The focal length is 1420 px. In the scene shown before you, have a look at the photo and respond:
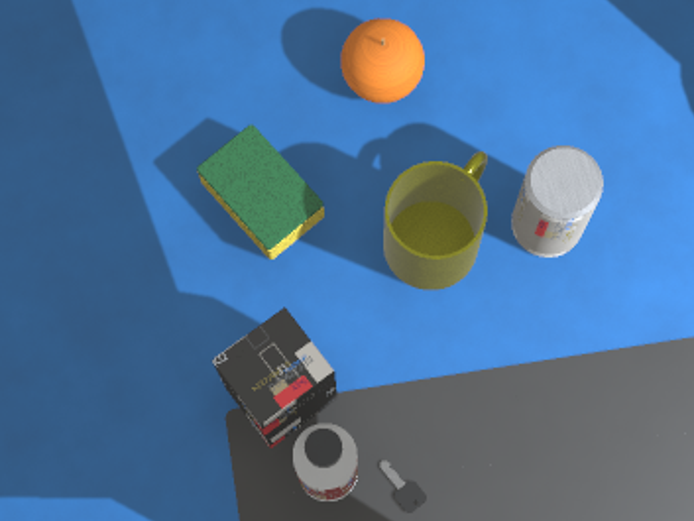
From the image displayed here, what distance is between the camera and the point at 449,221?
1312 mm

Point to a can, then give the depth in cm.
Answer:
[557,201], 119.2 cm

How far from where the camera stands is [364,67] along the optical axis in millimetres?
1290

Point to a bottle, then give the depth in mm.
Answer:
[325, 461], 1106 mm

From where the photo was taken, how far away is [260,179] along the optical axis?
1289 millimetres

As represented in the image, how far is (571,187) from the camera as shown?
1.20 m

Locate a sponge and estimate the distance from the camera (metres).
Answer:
[260, 191], 1.286 metres

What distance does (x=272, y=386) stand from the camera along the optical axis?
1148 millimetres

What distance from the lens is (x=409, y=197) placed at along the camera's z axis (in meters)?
1.29

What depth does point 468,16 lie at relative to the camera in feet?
4.50

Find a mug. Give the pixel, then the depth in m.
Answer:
(435, 223), 1.312 m

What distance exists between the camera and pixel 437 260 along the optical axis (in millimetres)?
1204
